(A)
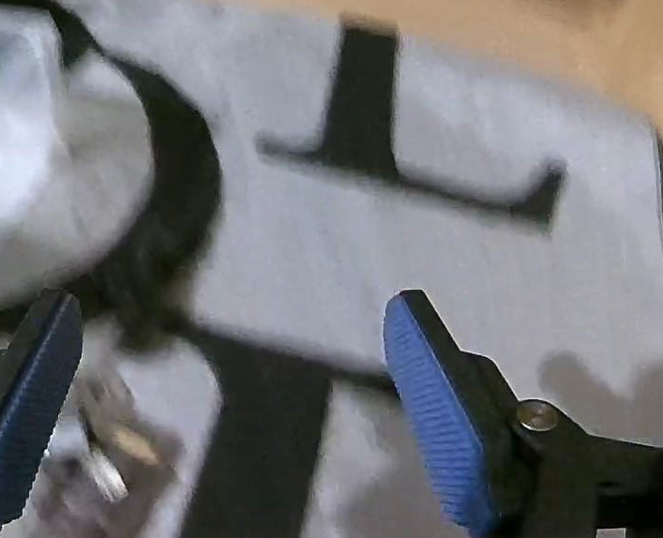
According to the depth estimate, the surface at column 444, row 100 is thirty-four centimetres from the camera.
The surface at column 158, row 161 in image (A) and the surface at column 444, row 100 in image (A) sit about eighteen centimetres from each other.
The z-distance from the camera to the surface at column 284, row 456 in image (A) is twenty centimetres.
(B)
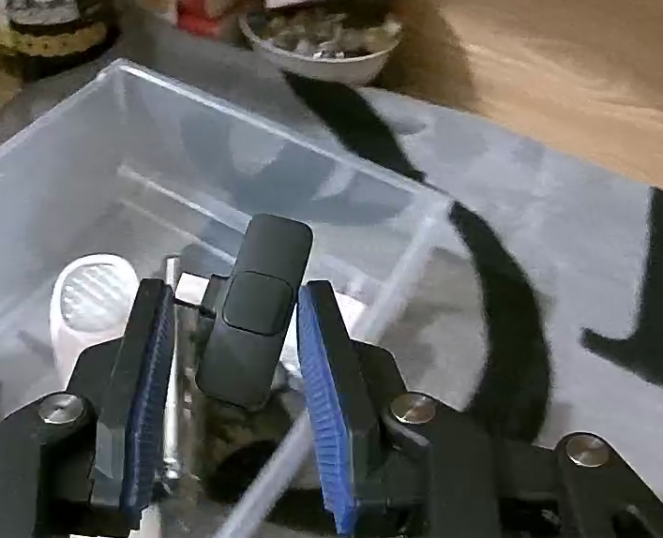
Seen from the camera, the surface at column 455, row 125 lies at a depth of thirty-six centimetres.
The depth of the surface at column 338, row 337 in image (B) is eleven centimetres.
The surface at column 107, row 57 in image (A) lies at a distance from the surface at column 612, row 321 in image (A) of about thirty-two centimetres.
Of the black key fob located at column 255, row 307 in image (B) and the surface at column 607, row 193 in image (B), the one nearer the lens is the black key fob located at column 255, row 307 in image (B).
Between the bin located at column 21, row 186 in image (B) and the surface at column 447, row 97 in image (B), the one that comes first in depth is the bin located at column 21, row 186 in image (B).
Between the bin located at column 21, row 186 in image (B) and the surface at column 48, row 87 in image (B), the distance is thirteen centimetres.
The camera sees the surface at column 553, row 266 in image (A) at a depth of twenty-eight centimetres.
